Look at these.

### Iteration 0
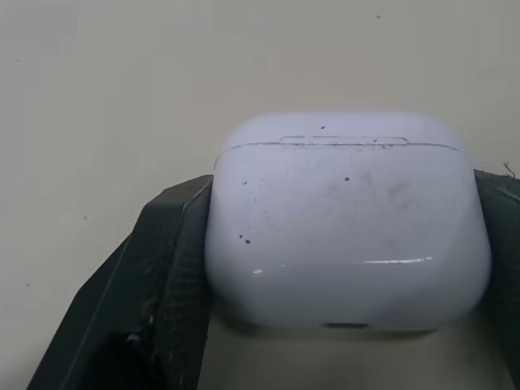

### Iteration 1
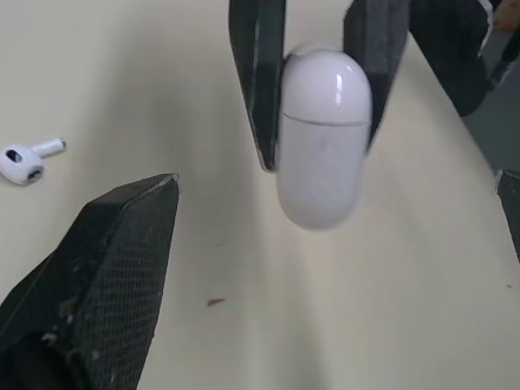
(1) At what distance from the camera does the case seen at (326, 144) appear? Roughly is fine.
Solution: The case seen at (326, 144) is at a depth of 9 cm.

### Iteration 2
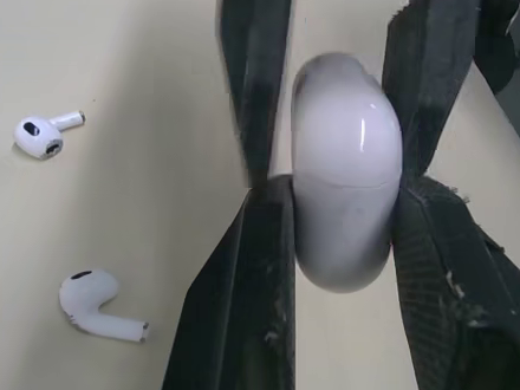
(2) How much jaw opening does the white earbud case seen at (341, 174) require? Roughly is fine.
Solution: The white earbud case seen at (341, 174) is approximately 2 cm in width.
